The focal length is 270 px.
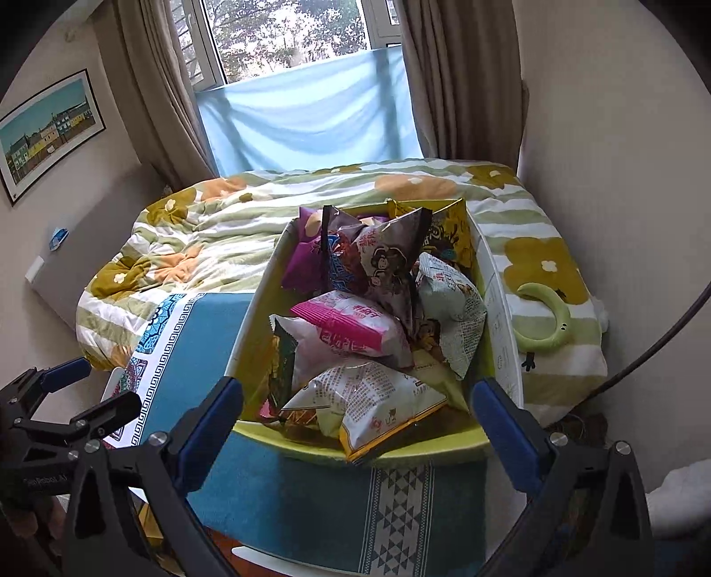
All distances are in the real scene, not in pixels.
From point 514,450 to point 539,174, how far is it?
1245 mm

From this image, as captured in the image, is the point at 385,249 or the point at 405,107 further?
the point at 405,107

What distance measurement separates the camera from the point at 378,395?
0.561ft

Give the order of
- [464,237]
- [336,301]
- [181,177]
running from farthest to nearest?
[181,177] → [464,237] → [336,301]

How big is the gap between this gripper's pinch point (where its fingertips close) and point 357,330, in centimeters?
6.6

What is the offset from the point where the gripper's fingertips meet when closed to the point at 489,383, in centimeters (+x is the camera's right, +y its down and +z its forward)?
(5.4, -0.2, -2.8)

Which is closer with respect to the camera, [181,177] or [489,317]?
[489,317]

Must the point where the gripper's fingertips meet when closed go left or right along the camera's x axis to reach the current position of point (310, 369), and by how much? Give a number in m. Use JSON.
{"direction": "left", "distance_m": 0.036}

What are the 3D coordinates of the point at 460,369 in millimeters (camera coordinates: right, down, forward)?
(90, 59, 222)

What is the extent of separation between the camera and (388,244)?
0.214m

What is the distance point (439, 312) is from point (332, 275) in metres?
0.101

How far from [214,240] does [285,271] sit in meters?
0.821

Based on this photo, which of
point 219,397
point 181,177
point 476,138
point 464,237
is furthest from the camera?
point 181,177

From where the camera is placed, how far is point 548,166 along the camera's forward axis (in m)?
0.793

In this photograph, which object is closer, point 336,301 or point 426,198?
point 336,301

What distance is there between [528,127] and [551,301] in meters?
0.967

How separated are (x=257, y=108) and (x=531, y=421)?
160.7 cm

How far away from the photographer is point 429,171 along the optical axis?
0.974 m

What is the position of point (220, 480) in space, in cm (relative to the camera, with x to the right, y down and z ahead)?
(-16.9, 22.2, 25.2)

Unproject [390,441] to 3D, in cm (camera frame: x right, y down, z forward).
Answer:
(2.3, 9.4, 16.5)

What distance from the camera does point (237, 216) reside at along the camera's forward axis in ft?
3.129

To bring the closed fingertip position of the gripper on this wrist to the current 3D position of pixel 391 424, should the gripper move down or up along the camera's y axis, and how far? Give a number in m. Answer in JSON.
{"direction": "down", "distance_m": 0.046}

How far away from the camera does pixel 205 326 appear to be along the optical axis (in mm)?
421

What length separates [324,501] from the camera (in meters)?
0.221

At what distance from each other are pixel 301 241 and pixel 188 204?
1.110 m

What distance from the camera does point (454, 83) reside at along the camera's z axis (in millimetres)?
865

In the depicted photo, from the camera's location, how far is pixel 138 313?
0.729 metres
